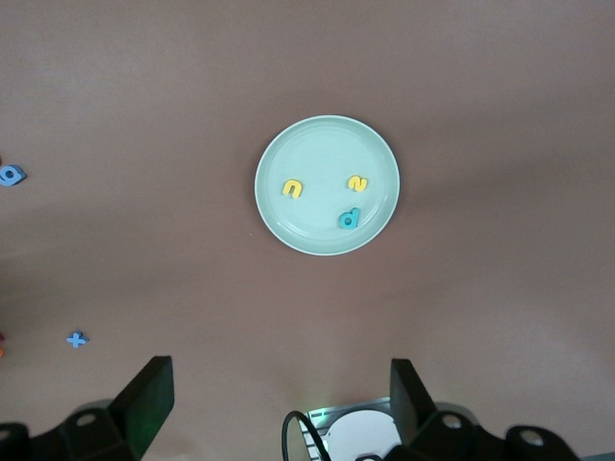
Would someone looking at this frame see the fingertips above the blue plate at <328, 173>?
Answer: No.
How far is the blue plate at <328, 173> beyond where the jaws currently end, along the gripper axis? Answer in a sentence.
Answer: Projected onto the approach axis, the distance from the fingertips to the blue plate at <328, 173> comes to 37.1 centimeters.
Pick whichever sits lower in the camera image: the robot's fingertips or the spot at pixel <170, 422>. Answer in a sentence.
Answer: The spot at pixel <170, 422> is lower in the camera image.
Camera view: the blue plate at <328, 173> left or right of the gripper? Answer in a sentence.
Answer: With the gripper as reference, the blue plate at <328, 173> sits to the right.
